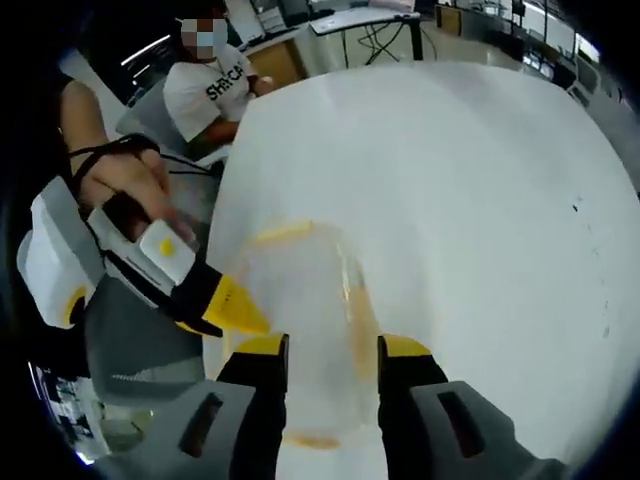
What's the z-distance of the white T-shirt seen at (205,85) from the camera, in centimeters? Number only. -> 42.6
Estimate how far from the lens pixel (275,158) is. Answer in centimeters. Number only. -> 32.5
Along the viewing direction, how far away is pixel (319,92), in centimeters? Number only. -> 38.7
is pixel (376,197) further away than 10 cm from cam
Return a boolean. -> True
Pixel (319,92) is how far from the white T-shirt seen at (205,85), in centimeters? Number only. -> 37.9
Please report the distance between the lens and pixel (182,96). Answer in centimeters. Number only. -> 39.5
